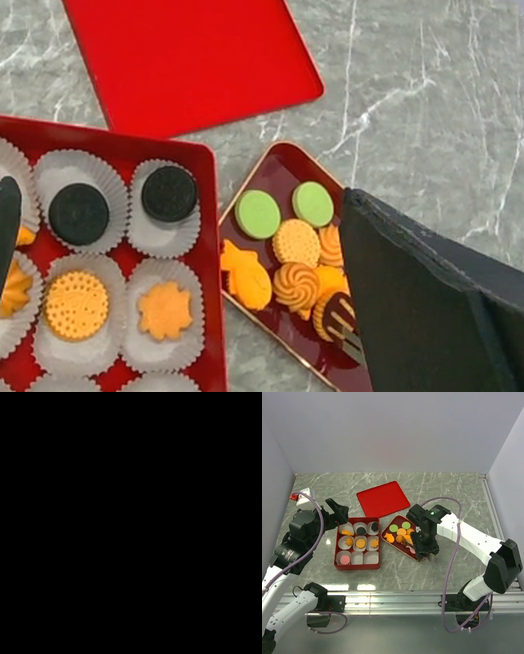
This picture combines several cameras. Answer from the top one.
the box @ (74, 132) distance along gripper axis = 6.9in.
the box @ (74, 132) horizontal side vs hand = Left.
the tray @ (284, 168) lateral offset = Right 3.3in.
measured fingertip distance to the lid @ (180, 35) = 16.3in.
